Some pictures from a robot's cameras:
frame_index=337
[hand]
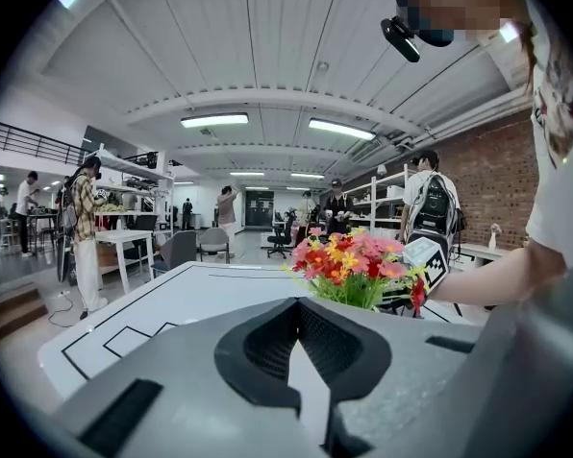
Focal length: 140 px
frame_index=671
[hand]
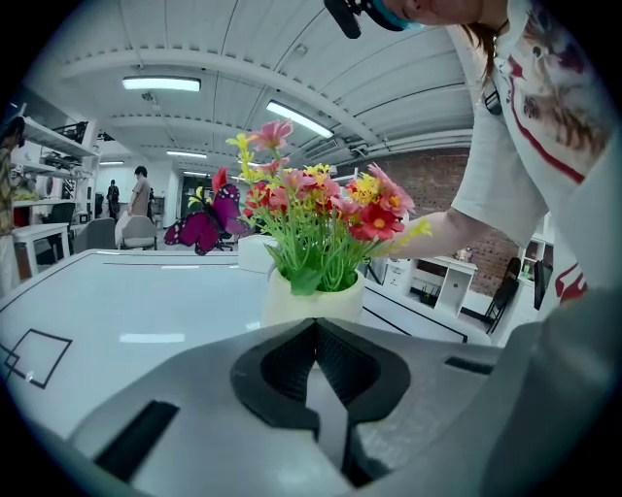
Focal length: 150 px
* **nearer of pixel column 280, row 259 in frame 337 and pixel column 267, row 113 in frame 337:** Pixel column 267, row 113 in frame 337
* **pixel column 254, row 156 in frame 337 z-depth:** 4.34 metres
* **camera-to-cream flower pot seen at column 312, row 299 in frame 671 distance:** 0.11 metres
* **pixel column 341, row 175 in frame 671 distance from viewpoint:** 3.75 metres
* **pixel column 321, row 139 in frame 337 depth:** 3.27 metres
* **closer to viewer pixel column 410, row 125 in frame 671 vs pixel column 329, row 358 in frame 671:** Pixel column 329, row 358 in frame 671
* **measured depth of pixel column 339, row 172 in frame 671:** 3.79 metres
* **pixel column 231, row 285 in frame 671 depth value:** 0.25 metres
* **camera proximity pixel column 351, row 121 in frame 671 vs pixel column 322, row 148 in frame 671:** Pixel column 351, row 121 in frame 671
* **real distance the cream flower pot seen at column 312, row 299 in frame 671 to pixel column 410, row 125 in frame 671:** 3.42 metres
